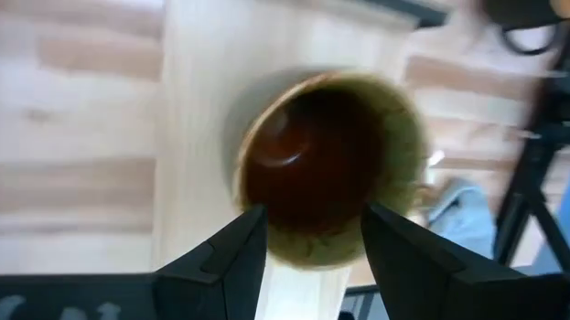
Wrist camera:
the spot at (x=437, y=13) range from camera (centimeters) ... 23.4
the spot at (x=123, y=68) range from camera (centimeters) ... 32.8
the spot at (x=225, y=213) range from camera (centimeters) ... 25.3
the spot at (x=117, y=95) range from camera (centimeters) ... 33.5
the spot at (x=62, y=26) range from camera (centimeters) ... 30.0
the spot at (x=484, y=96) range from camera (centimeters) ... 49.8
